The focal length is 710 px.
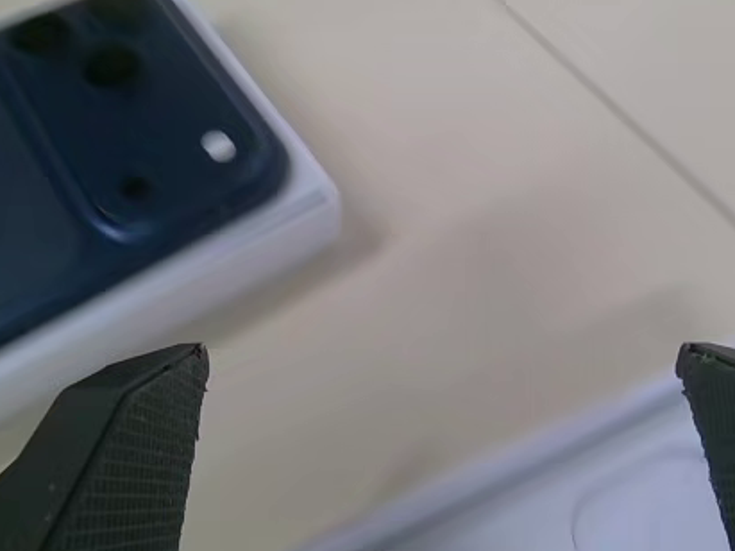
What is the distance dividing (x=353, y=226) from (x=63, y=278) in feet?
0.233

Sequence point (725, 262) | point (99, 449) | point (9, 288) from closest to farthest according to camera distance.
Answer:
point (99, 449)
point (9, 288)
point (725, 262)

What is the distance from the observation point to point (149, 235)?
151 mm

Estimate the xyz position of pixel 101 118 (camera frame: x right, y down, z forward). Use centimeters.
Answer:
(-6.2, -3.6, 16.7)

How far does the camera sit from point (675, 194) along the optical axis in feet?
0.638

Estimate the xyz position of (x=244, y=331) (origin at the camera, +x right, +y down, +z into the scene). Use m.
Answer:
(-0.029, 0.013, 0.167)

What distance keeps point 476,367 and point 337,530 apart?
4.9cm

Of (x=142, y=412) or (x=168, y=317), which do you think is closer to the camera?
(x=142, y=412)

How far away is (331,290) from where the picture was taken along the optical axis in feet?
0.569

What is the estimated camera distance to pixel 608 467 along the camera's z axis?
0.477 ft

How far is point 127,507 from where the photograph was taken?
0.232ft

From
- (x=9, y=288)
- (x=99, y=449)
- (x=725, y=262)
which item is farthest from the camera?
(x=725, y=262)

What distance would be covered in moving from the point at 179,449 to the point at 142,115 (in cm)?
10.2

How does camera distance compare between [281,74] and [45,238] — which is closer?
[45,238]

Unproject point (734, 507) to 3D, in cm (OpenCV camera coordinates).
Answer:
(4.5, 2.9, 8.4)

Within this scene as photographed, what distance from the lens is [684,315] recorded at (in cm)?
17.4

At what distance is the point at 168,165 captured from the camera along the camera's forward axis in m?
0.160

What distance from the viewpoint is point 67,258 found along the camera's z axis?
0.148 m

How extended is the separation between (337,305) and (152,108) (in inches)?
2.50

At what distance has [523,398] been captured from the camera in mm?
159

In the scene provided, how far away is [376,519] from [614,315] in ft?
0.257

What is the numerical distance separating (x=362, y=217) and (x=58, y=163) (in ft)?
0.239
